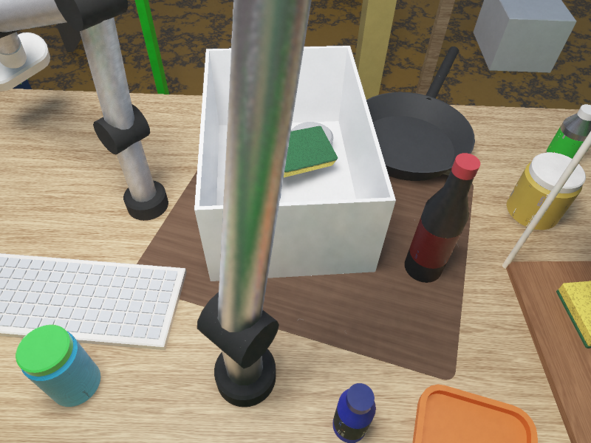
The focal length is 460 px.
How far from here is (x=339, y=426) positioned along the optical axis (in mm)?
548

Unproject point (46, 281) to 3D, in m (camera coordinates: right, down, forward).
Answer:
(-0.374, 0.090, 0.692)

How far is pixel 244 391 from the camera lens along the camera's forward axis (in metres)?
0.576

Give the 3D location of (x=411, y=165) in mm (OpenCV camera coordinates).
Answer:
(222, -109, 886)

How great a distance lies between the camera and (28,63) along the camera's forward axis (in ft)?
2.583

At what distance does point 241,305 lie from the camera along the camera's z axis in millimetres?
442

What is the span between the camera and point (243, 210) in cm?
36.3

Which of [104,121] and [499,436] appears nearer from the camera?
[499,436]

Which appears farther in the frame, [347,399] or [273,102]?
[347,399]

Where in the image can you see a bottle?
(572, 133)

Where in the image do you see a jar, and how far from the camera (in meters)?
[58,365], 0.515 meters

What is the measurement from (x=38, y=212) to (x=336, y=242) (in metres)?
0.522

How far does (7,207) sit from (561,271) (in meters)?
0.930

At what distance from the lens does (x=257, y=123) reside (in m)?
0.311

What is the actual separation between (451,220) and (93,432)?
0.530 m

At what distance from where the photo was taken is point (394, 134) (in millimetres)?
943

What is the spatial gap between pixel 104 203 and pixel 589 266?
2.680 feet

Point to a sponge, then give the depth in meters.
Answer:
(309, 151), 0.814 meters

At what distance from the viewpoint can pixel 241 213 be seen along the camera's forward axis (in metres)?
0.365

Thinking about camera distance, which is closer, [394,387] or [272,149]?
[272,149]
